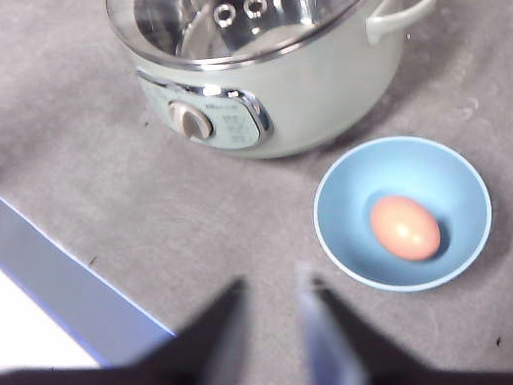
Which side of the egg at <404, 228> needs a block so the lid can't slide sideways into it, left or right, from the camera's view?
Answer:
left
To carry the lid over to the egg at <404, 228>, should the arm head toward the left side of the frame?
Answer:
no
